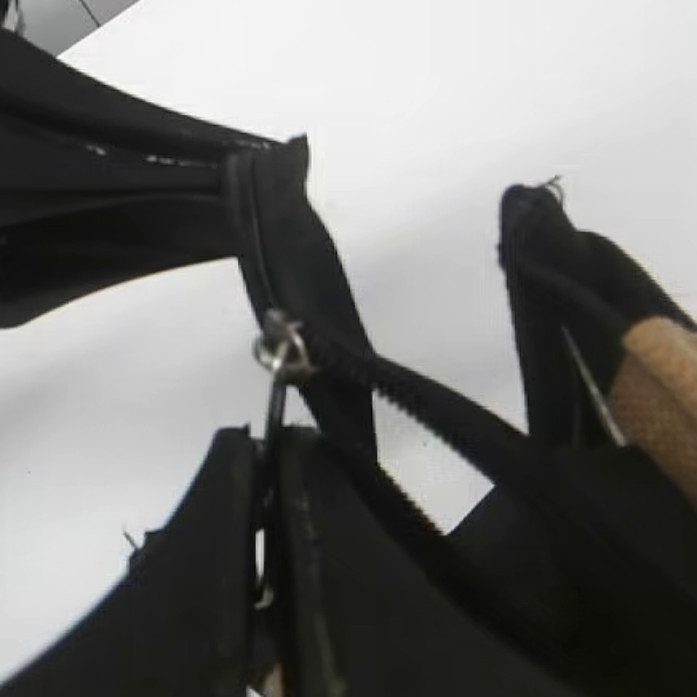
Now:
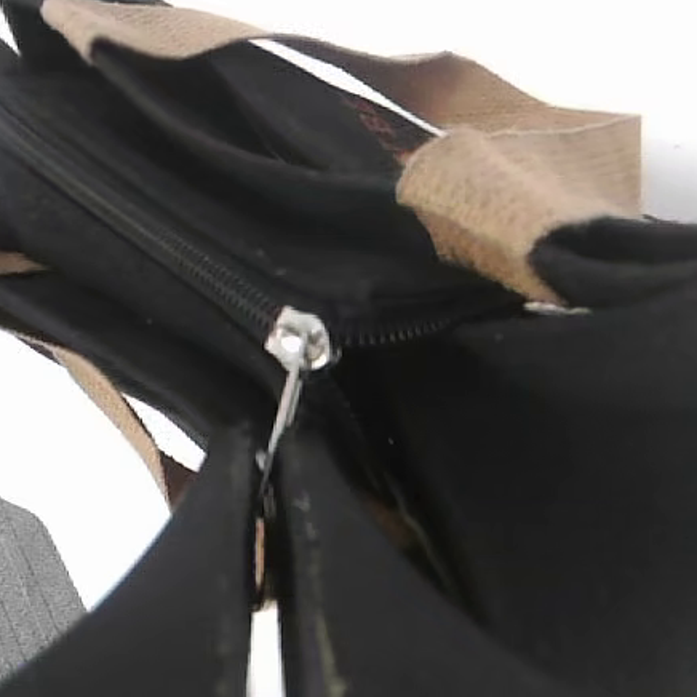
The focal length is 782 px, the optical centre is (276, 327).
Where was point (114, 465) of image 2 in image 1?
hidden
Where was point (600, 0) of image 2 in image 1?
out of view
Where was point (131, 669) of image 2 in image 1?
on the gripper
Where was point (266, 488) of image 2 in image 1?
on the gripper
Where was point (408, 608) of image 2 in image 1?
on the gripper
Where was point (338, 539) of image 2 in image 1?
on the gripper
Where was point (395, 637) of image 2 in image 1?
on the gripper
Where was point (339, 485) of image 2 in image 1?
on the gripper
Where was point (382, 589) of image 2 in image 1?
on the gripper
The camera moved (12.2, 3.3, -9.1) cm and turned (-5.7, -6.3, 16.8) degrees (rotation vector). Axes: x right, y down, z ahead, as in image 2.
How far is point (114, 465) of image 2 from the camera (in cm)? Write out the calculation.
Same point in image 1: hidden, so can't triangulate
Depth ~ 43.1 cm
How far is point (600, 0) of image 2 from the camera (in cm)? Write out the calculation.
Same point in image 1: out of view, so can't triangulate
Depth ~ 31.8 cm
